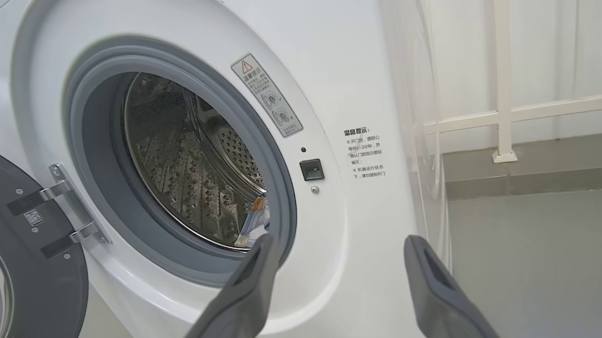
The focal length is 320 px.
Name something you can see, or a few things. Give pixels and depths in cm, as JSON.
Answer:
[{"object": "white rail", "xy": [503, 56], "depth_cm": 76.1}]

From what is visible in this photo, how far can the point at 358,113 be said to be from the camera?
242 millimetres

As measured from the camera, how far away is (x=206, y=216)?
0.664m

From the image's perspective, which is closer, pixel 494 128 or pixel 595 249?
pixel 595 249

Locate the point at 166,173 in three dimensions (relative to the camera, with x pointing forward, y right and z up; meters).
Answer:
(0.644, -0.259, -0.011)

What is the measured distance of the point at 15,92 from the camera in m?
0.410

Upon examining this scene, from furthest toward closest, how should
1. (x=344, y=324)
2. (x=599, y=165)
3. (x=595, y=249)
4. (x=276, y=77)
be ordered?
(x=599, y=165) > (x=595, y=249) > (x=344, y=324) > (x=276, y=77)

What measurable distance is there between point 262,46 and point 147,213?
363mm

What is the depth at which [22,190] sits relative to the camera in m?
0.444

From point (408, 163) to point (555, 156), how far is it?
32.64 inches

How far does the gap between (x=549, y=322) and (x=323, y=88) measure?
1.931 ft

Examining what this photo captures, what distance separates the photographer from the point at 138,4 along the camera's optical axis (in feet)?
0.963

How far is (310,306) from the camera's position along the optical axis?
0.378 meters

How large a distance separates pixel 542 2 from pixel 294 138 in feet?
2.589

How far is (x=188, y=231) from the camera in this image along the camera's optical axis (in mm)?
537

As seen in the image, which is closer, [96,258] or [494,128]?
[96,258]

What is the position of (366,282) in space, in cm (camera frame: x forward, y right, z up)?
(31.3, 6.8, -11.7)

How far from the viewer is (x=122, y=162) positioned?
49.8cm
